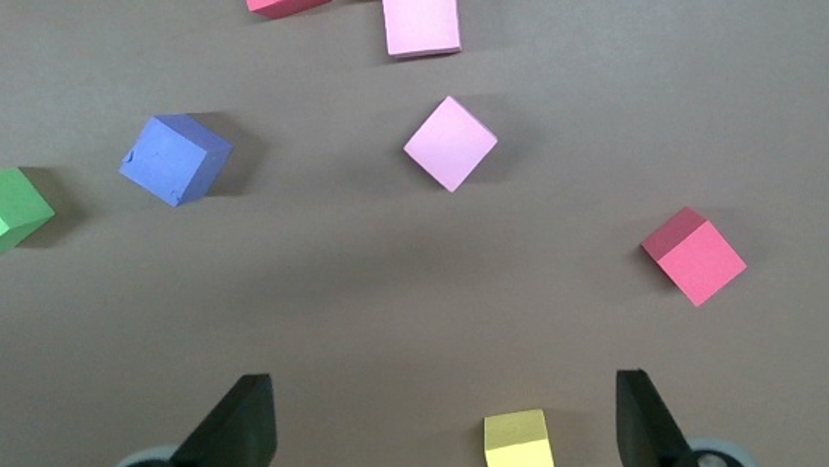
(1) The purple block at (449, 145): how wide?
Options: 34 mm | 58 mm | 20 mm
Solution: 58 mm
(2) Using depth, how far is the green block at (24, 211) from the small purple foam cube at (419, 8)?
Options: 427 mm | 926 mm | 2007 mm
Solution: 427 mm
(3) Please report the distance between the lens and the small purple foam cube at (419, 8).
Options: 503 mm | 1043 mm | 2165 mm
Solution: 503 mm
